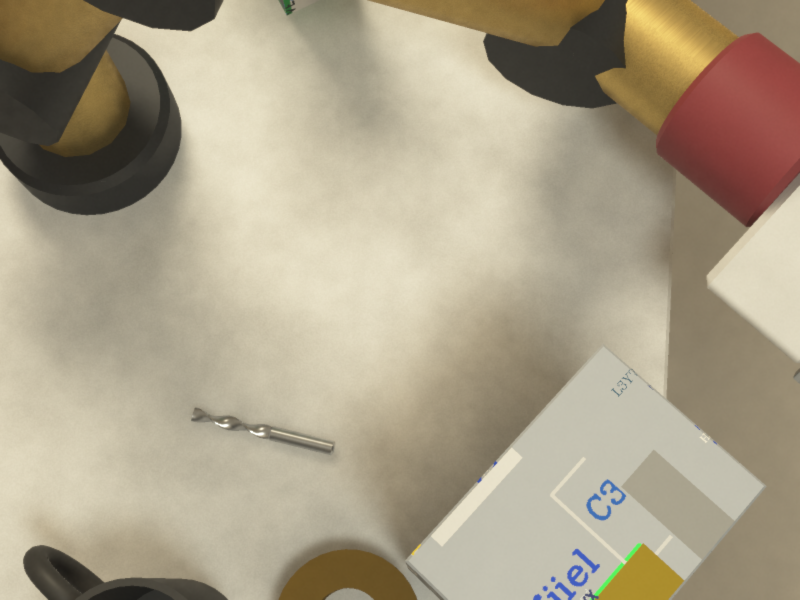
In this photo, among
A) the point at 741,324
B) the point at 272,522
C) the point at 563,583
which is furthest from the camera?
the point at 741,324

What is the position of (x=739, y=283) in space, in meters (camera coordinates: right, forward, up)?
(0.139, 0.423, 0.007)

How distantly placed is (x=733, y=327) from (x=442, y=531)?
1.07 meters

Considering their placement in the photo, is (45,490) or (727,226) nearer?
(45,490)

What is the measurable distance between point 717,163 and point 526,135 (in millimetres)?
136

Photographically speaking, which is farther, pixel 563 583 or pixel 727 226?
pixel 727 226

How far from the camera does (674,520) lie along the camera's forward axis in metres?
0.32

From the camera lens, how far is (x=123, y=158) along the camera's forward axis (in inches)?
19.74

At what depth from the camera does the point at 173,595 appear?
400 mm

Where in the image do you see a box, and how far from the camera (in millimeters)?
(591,501), 318 millimeters

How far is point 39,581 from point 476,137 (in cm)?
29.7

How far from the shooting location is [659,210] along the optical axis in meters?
0.53

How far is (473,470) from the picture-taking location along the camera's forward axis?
49.4cm

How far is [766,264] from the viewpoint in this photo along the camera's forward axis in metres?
0.42

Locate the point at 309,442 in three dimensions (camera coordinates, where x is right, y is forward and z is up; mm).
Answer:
(-43, 492, -68)

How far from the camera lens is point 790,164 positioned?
1.333 feet

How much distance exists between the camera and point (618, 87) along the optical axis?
1.471ft

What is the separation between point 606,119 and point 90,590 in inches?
13.29
